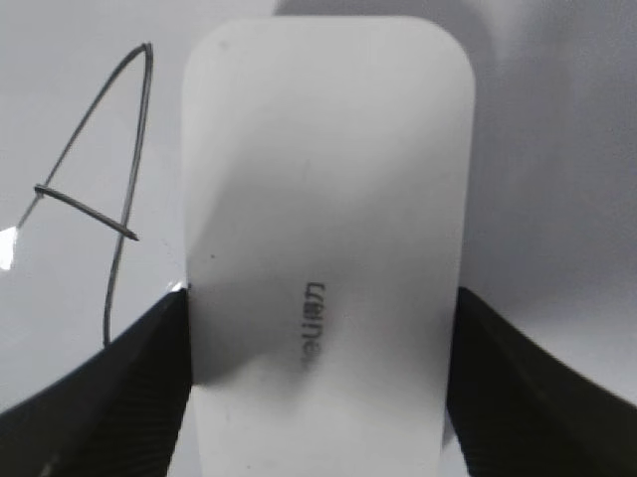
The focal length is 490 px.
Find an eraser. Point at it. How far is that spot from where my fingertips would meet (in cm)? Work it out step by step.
Where the fingertips would meet: pixel (316, 322), depth: about 12.1 cm
Eraser: pixel (323, 229), depth: about 10.4 cm
Ahead = object depth - fingertip depth = 10.4 - 12.1 = -1.7 cm
Right of the fingertips: about 0.2 cm
Down from the fingertips: about -2.4 cm
Distance = sqrt(ahead^2 + right^2 + down^2) = sqrt((-1.7)^2 + 0.2^2 + (-2.4)^2) = 2.9 cm
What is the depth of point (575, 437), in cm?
6.4
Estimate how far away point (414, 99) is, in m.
0.10
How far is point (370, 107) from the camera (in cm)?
9.8
